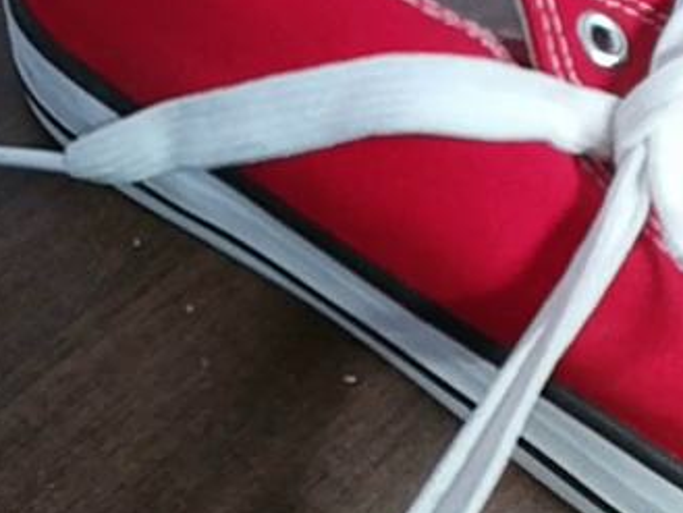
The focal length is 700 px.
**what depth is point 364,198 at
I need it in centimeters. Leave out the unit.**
9.2

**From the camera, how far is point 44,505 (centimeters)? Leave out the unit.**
9.6

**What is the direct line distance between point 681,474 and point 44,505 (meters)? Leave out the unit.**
0.099

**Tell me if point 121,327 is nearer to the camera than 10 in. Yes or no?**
Yes

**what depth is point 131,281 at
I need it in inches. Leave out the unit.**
4.6

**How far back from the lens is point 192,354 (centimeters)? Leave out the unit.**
11.3

